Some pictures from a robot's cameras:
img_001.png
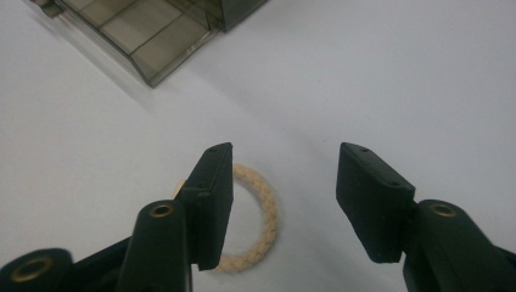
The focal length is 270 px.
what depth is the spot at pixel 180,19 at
0.210 meters

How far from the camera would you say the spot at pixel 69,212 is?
0.150 meters

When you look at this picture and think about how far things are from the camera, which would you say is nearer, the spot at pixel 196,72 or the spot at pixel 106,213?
the spot at pixel 106,213

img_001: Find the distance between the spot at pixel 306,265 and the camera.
0.138 meters

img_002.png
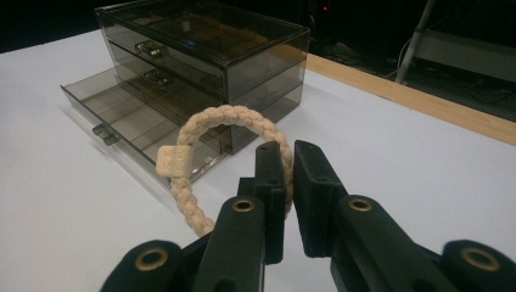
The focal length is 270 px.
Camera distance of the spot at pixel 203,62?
0.233 meters

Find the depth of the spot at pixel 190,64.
0.248 meters

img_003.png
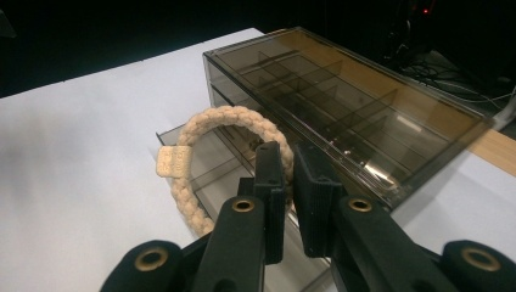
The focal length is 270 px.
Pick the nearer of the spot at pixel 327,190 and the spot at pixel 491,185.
the spot at pixel 327,190

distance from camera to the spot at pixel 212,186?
0.285 meters

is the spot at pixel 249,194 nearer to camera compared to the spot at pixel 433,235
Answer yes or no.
yes

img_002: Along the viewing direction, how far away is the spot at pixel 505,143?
0.308 meters

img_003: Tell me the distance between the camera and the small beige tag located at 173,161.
0.095 meters

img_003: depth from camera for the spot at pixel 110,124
0.363 meters

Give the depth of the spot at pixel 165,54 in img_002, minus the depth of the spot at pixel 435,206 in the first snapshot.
0.200 meters

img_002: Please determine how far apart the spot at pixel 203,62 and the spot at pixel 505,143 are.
0.353 meters

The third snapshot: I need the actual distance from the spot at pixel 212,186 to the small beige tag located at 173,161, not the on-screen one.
0.194 meters

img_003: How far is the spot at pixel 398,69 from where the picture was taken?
1.837 meters

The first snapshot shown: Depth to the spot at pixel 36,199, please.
0.154 meters

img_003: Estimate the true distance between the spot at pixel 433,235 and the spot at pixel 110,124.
0.402 meters

